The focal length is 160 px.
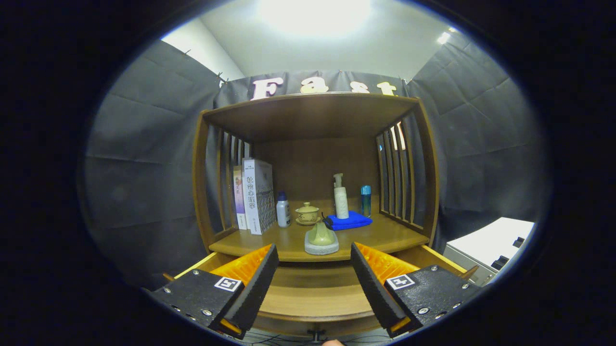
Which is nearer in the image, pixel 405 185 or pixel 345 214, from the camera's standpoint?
pixel 405 185

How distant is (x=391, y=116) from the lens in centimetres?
39.3

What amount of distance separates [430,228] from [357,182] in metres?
0.39

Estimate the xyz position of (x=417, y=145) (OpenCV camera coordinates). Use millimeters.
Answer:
(854, -317, 1049)

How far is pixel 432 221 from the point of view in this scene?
0.27 m

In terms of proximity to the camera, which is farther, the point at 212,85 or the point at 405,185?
the point at 212,85

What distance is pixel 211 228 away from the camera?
329mm

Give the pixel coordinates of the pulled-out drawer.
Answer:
(313, 298)

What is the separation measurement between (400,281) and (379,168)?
0.60 metres

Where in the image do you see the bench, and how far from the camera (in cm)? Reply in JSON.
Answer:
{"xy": [385, 235], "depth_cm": 36.1}

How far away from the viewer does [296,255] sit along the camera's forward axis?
0.30 metres

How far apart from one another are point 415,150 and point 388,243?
110.5 cm

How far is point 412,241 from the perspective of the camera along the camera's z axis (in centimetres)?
28.8

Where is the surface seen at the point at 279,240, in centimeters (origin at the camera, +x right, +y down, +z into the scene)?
(-8.8, 18.8, 38.3)

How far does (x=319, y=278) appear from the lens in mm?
336

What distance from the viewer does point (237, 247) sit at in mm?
323

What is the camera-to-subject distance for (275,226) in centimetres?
51.1

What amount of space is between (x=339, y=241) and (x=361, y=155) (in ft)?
1.37

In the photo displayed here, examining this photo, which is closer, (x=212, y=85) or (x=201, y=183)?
(x=201, y=183)
